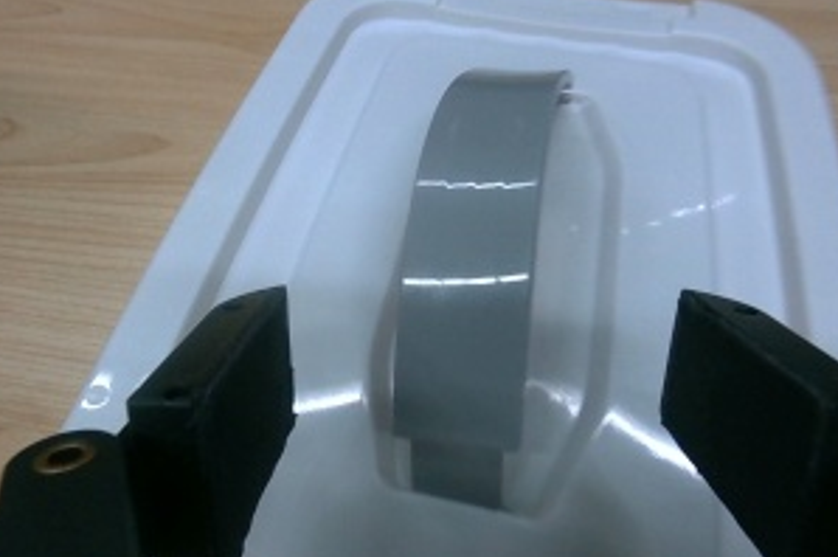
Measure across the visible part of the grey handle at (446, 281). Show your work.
Actual span ~ 2.5 cm
Edges: (399, 275), (533, 292)
Span in pixels = sqrt((533 - 399)**2 + (292 - 275)**2) = 135 px
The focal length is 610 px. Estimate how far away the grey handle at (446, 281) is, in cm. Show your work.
Distance = focal length * actual span / span in pixels = 610 * 2.5 / 135 = 11.3 cm
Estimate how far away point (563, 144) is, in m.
0.186
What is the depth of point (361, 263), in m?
0.163
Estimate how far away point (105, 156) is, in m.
0.186
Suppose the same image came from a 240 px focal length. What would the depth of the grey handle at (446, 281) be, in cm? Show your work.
Distance = focal length * actual span / span in pixels = 240 * 2.5 / 135 = 4.4 cm
